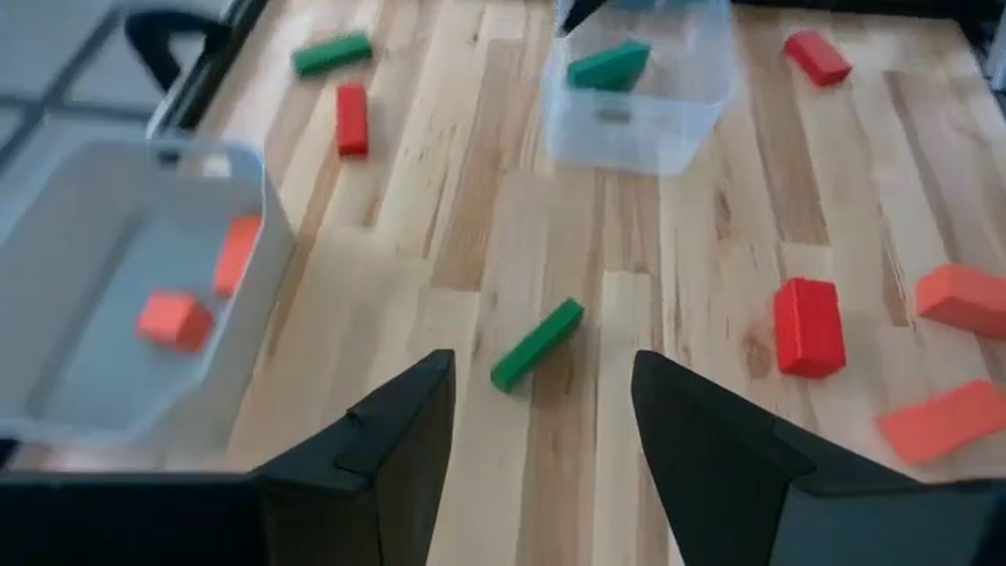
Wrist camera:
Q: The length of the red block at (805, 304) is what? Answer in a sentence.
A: That's around 6.5 centimeters.
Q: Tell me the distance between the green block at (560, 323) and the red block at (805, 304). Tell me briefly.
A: Roughly 16.3 centimeters.
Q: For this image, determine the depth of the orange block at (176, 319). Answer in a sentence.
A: The camera is 32.5 centimeters from the orange block at (176, 319).
